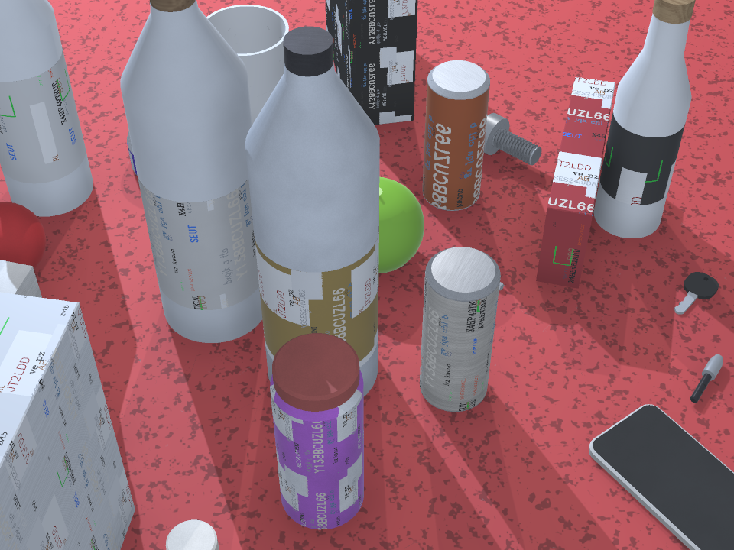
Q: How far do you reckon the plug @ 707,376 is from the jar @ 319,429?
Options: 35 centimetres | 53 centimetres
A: 35 centimetres
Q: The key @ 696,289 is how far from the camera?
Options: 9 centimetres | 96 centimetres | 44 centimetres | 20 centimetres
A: 96 centimetres
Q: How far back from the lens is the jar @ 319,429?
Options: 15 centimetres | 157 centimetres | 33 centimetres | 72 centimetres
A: 72 centimetres
